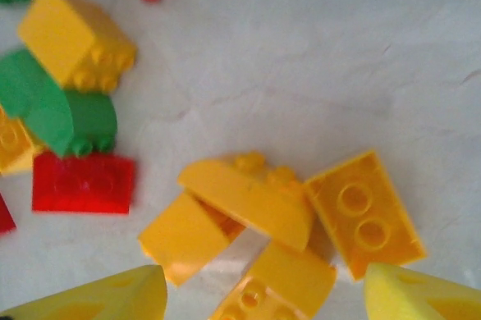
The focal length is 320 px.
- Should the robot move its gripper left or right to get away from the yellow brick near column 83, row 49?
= right
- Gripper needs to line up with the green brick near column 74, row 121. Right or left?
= left
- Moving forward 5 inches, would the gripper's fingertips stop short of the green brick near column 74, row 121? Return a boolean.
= False
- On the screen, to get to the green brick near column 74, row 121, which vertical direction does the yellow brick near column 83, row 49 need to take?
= down
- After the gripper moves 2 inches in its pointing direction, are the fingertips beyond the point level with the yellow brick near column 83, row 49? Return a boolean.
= False
